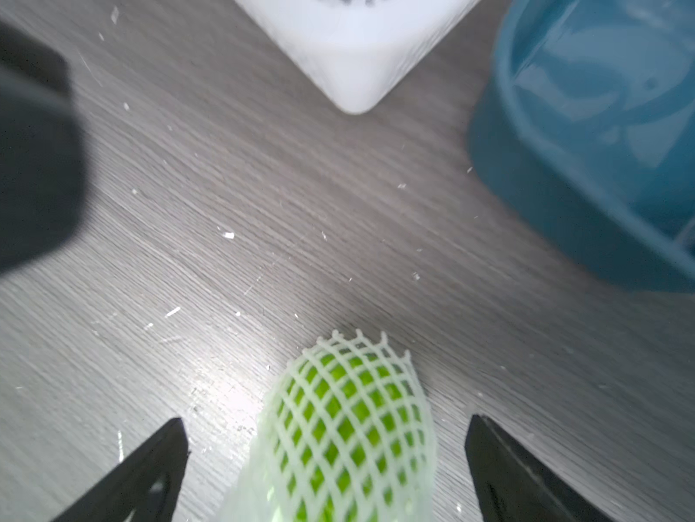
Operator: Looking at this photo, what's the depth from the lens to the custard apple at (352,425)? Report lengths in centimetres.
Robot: 11.8 centimeters.
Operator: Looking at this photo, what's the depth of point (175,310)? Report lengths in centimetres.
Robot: 18.4 centimeters.
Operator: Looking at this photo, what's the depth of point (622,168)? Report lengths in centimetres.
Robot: 17.9 centimeters.
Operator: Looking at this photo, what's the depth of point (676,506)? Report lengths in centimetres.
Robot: 16.1 centimeters.
